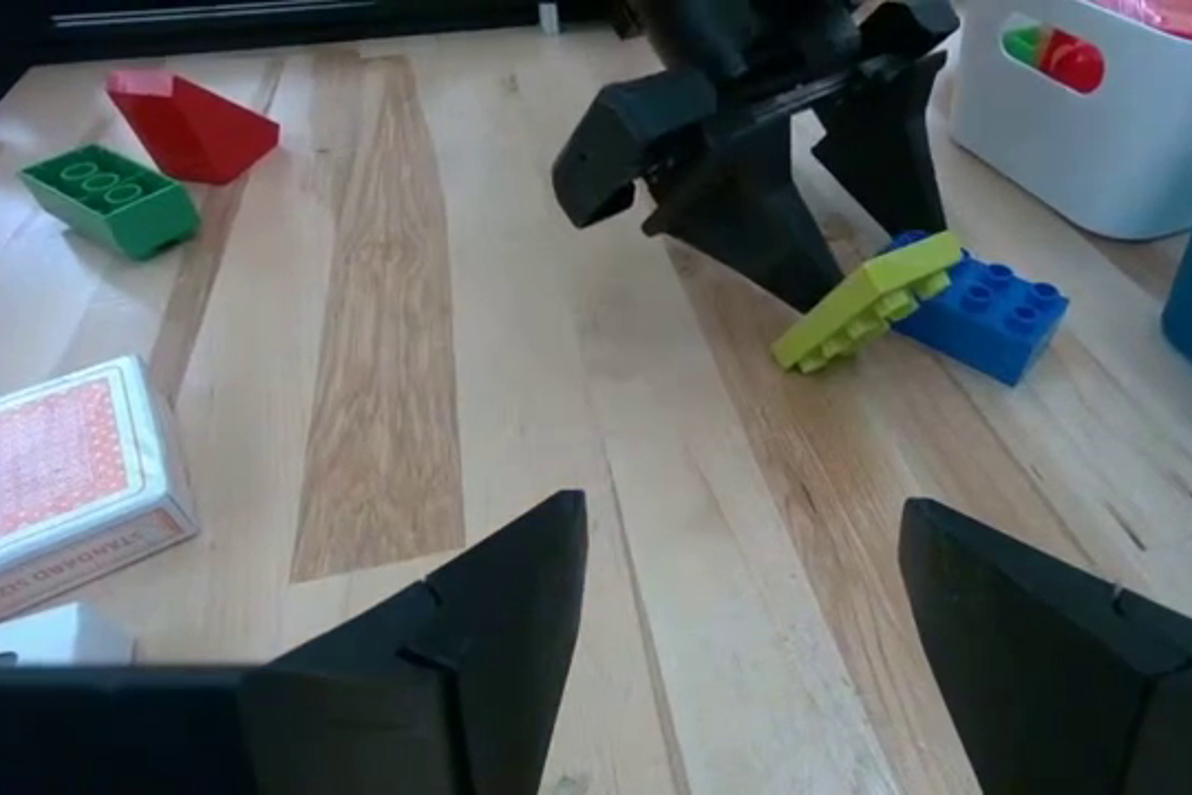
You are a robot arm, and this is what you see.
<question>Figure out the length of the yellow-green brick. [inches]</question>
<answer>about 2.7 in</answer>
<question>How far are the orange-backed card pack seen at (82, 504) and the yellow-green brick seen at (901, 277) from each other? [inches]</question>
<answer>about 9.2 in</answer>
<question>Tell me how far into the scene the orange-backed card pack seen at (82, 504) sits, measured from the camera. [inches]</question>
<answer>about 7.2 in</answer>
